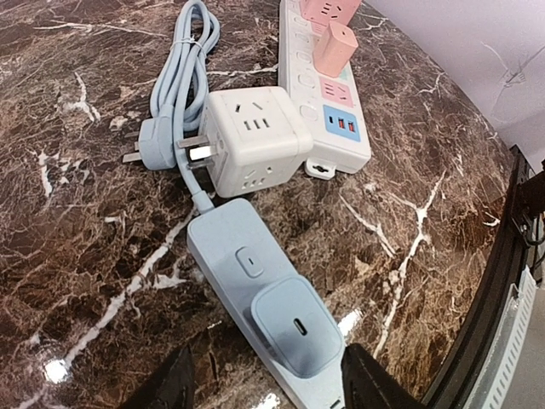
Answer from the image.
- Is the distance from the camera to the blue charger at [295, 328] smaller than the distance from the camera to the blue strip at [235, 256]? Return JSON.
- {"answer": true}
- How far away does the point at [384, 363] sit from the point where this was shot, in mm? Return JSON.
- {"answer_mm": 187}
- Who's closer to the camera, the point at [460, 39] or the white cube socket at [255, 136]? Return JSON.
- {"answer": "white cube socket at [255, 136]"}
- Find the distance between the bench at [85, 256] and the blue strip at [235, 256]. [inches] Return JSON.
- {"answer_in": 3.8}
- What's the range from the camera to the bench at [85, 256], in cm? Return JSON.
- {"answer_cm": 15.8}
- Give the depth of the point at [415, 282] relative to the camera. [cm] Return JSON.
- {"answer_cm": 22.8}
